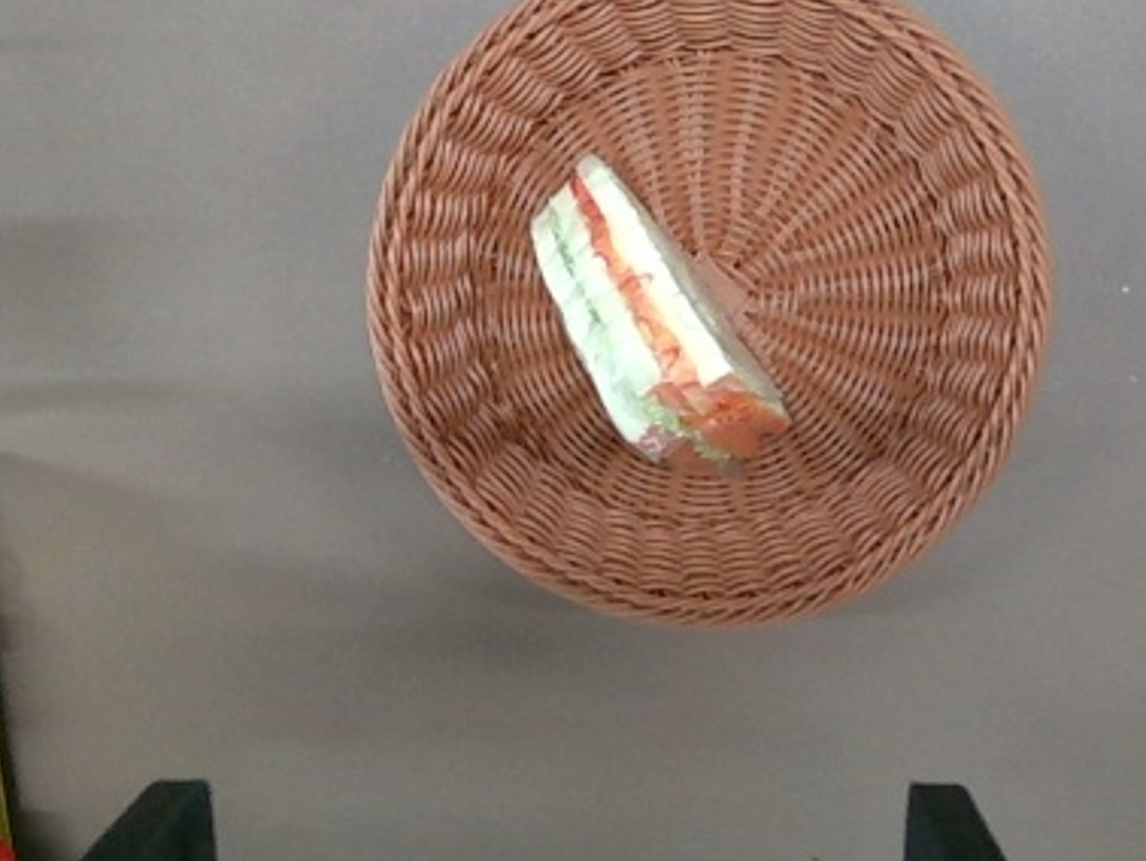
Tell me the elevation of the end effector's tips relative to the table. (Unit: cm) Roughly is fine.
roughly 41 centimeters
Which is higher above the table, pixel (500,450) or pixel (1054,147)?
pixel (500,450)
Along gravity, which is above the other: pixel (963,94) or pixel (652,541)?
pixel (963,94)
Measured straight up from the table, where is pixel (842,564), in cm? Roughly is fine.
roughly 5 centimeters
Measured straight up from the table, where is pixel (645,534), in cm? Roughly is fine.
roughly 2 centimeters
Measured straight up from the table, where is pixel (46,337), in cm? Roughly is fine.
roughly 0 centimeters
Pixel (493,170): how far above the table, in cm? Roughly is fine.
roughly 2 centimeters
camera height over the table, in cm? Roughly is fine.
roughly 56 centimeters
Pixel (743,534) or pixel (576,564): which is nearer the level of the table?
pixel (743,534)
